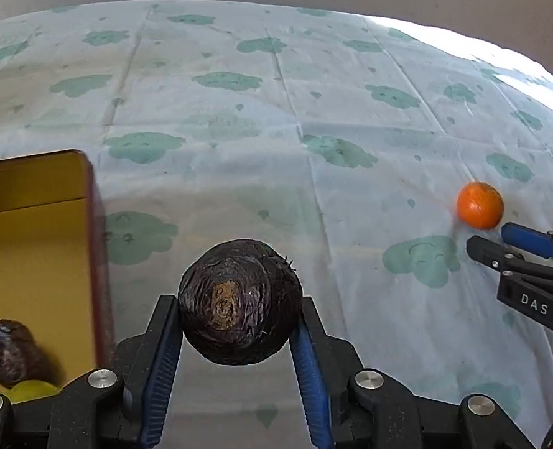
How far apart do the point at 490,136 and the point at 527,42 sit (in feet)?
3.208

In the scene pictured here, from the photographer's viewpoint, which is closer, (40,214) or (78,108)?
(40,214)

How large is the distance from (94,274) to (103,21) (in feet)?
1.467

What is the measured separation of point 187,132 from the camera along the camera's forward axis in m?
0.313

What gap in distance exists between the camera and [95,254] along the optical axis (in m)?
0.178

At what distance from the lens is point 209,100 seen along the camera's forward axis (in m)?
0.345

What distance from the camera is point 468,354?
0.220 meters

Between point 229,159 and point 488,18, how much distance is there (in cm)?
108.7

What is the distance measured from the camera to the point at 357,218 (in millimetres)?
279

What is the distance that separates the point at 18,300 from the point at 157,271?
0.093 meters

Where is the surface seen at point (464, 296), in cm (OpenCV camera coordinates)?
(13.5, 5.2, 24.8)

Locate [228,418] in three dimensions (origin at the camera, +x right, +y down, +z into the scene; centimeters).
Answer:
(-2.2, 10.1, 17.9)

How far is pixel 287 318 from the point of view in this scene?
0.352 ft

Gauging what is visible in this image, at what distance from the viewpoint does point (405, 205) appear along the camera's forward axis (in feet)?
0.968

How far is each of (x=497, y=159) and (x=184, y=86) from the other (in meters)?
0.338

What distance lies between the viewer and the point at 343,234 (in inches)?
10.51

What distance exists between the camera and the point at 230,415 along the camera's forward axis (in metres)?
0.180

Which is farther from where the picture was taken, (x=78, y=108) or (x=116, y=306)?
(x=78, y=108)

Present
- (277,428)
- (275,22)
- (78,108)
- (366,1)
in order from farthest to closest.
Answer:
(366,1) > (275,22) > (78,108) > (277,428)

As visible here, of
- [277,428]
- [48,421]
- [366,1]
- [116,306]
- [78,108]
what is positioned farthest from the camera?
[366,1]

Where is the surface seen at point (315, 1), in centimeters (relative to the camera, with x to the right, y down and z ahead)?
(11.1, -55.7, 84.6)

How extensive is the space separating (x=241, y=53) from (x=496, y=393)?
0.420 m
